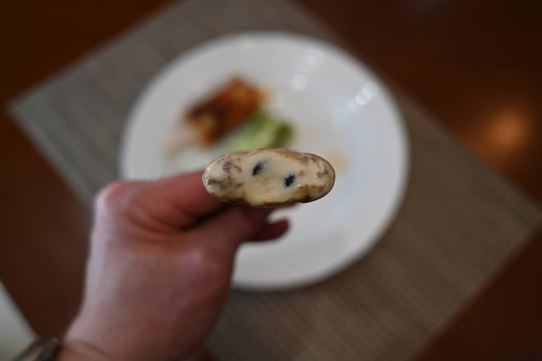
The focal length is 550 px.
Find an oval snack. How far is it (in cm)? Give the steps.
Location: (268, 177)
Edges: (201, 177), (334, 176)
Size in the image = √((334 − 201)² + (177 − 176)²) = 133 px
True size ≈ 6.6 cm
Distance from the camera = focal length × true size ÷ size in the image = 550 × 6.6 ÷ 133 = 27.3 cm
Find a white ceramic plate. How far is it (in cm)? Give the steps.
Location: (322, 130)
Edges: (172, 63), (391, 217)
Size in the image = √((391 − 172)² + (217 − 63)²) = 268 px
True size ≈ 25.1 cm
Distance from the camera = focal length × true size ÷ size in the image = 550 × 25.1 ÷ 268 = 51.5 cm
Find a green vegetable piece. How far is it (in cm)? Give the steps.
Location: (260, 133)
Edges: (225, 143), (291, 126)
Size in the image = √((291 − 225)² + (143 − 126)²) = 68 px
True size ≈ 6.6 cm
Distance from the camera = focal length × true size ÷ size in the image = 550 × 6.6 ÷ 68 = 53.4 cm
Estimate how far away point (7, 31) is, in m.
0.61
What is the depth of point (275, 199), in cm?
27.7
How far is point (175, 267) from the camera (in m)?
0.35
